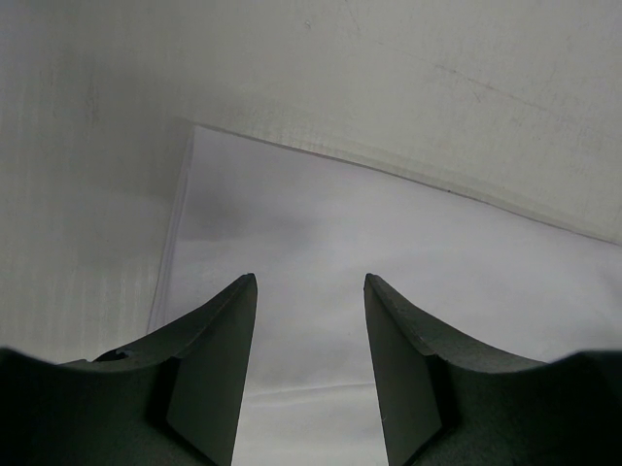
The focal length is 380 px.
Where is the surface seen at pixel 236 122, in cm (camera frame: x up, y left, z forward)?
(4.9, 3.2, 15.9)

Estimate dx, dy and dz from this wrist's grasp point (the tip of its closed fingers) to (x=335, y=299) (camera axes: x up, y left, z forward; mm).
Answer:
(-15, -14, 52)

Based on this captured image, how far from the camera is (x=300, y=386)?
0.211 meters

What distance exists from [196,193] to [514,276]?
0.660 feet

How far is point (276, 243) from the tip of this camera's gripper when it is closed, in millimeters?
38

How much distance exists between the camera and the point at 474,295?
0.236 m

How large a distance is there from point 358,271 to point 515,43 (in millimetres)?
143

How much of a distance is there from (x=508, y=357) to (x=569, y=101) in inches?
8.35

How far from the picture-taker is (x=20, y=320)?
153 mm

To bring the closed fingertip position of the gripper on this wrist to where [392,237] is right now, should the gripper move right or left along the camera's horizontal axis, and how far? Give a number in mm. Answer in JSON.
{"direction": "right", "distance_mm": 43}

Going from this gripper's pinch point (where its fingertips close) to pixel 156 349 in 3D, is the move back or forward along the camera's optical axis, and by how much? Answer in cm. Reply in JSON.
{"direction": "back", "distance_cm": 7.2}

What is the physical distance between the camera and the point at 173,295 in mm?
172

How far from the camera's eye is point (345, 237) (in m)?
0.193

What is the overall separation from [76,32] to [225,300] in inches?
4.25

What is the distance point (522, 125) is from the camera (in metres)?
0.212

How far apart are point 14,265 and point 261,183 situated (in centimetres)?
10.2

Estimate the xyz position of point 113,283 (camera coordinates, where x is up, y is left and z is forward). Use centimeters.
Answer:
(-1.9, 8.5, 16.1)

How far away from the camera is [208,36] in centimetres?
14.6

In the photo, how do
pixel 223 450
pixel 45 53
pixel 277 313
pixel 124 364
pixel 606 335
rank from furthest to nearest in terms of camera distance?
pixel 606 335 → pixel 277 313 → pixel 45 53 → pixel 223 450 → pixel 124 364

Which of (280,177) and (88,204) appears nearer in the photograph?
(88,204)

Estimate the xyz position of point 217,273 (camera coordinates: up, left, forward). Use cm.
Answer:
(-1.6, 4.4, 17.6)

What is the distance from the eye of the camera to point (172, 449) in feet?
0.229

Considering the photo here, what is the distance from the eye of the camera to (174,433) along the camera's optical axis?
6.6 centimetres

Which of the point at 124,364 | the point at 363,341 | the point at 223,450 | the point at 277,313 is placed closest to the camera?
the point at 124,364

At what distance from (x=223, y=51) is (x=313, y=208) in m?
0.076

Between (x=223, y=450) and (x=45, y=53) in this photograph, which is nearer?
(x=223, y=450)

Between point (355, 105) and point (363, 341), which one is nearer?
point (355, 105)
